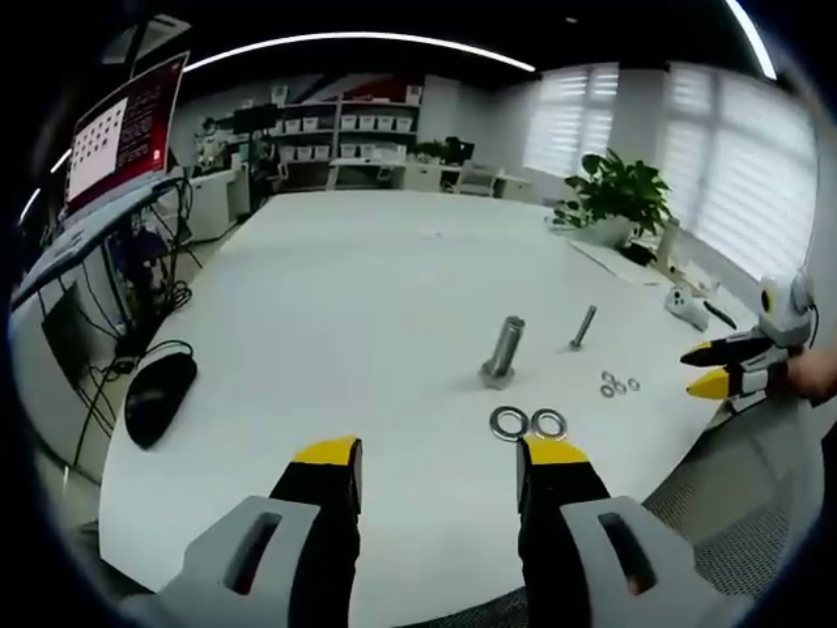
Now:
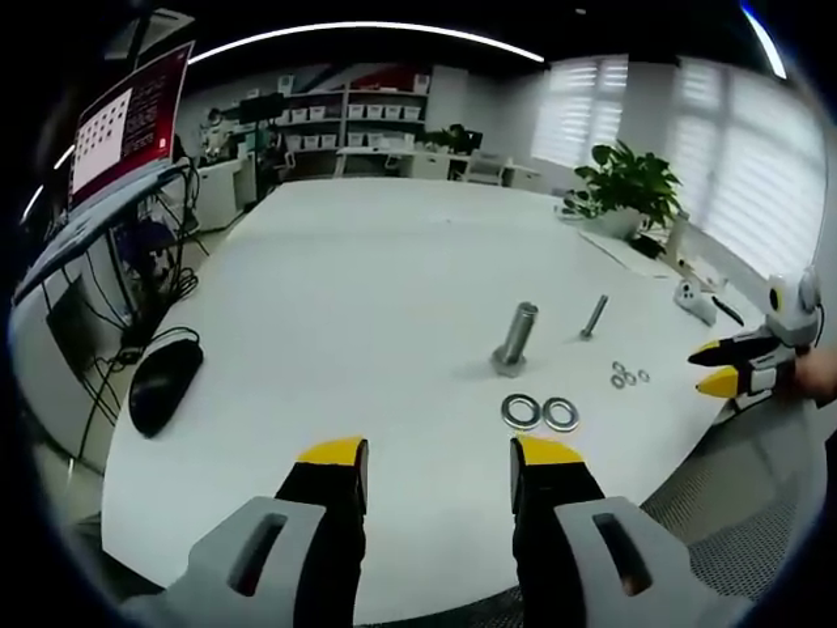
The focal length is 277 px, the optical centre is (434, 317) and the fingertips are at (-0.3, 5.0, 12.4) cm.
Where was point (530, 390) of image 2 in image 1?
[518, 402]
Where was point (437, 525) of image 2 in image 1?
[432, 534]
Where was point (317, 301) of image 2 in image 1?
[308, 316]
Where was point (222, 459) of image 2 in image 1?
[217, 468]
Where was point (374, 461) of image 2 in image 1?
[368, 464]
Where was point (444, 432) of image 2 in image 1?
[434, 444]
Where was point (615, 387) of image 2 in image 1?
[604, 397]
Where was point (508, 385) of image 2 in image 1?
[496, 397]
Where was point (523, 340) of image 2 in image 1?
[511, 353]
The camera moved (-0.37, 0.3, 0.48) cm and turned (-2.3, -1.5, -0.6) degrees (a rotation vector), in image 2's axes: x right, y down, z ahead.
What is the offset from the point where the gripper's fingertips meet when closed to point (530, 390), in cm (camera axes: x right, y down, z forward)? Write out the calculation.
Same point in image 1: (518, 402)
Lens distortion: small
With the camera's turn undone = (518, 402) rotated by (2.3, 1.5, 0.6) degrees = (524, 392)
Shift in x = 524 − 530 = -6 px, too small to triangulate
Depth ≈ 23.7 cm
Right of the camera ≈ 8.7 cm
Down from the camera ≈ 6.7 cm
From the fingertips = (right, down, depth) − fingertips = (8.7, 6.7, 23.7) − (-0.3, 5.0, 12.4) = (9.0, 1.7, 11.3) cm
Between the fingers? no
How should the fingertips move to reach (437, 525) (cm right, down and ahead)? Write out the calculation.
Same point in image 1: (432, 534)
Lens distortion: too large to triangulate
Depth ≈ 13.8 cm
Right of the camera ≈ 0.2 cm
Down from the camera ≈ 13.1 cm
From the fingertips = (right, down, depth) − fingertips = (0.2, 13.1, 13.8) − (-0.3, 5.0, 12.4) = (0.5, 8.1, 1.4) cm
Between the fingers? no
